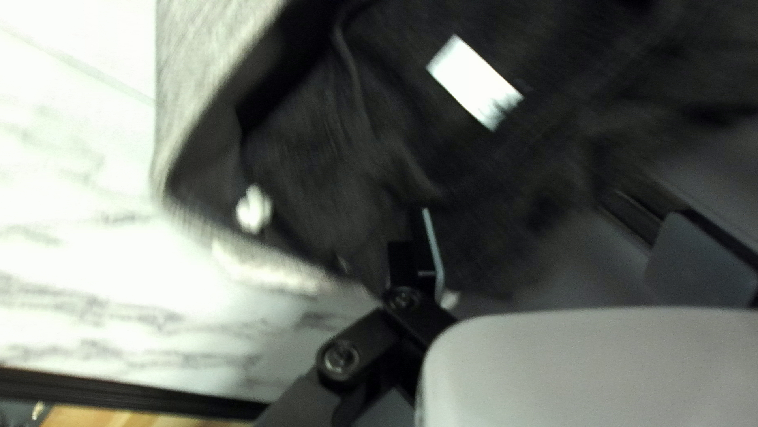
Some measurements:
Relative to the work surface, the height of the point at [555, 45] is 0.101 m.
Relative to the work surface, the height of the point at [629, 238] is 0.062 m.
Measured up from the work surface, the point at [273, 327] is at 0.000 m.
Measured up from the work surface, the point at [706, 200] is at 0.074 m.
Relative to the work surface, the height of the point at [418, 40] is 0.069 m.
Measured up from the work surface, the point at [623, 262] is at 0.076 m.
